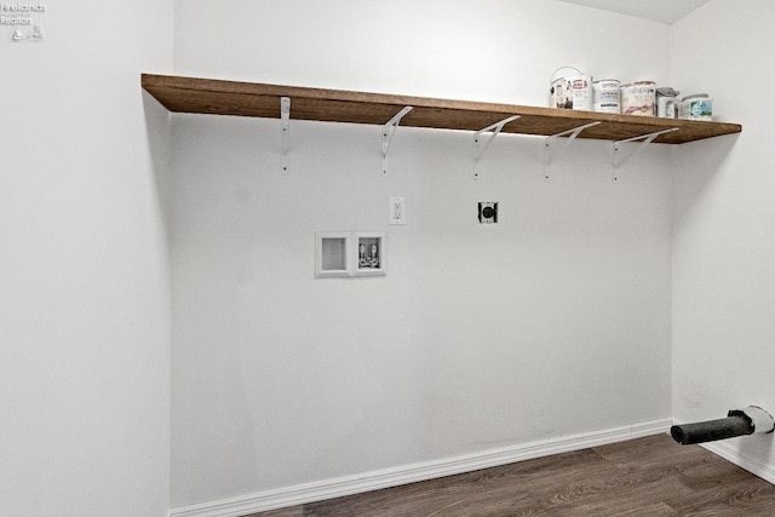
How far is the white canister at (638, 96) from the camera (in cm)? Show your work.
Edges: (638, 81), (638, 115)
Actual span: about 17.0 cm
Apparent span = 115 - 81 = 34 px
Focal length: about 420 px
Depth = focal length * actual span / apparent span = 420 * 17.0 / 34 = 210.0 cm
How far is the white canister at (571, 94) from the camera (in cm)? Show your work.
Edges: (550, 91), (592, 91)
Actual span: about 20.0 cm
Apparent span = 592 - 550 = 42 px
Depth = focal length * actual span / apparent span = 420 * 20.0 / 42 = 200.0 cm
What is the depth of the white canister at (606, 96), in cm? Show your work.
Edges: (606, 78), (606, 113)
Actual span: about 16.4 cm
Apparent span = 113 - 78 = 35 px
Depth = focal length * actual span / apparent span = 420 * 16.4 / 35 = 196.8 cm
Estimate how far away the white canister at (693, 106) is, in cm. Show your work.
Edges: (677, 106), (712, 106)
Actual span: about 17.6 cm
Apparent span = 712 - 677 = 35 px
Depth = focal length * actual span / apparent span = 420 * 17.6 / 35 = 211.2 cm
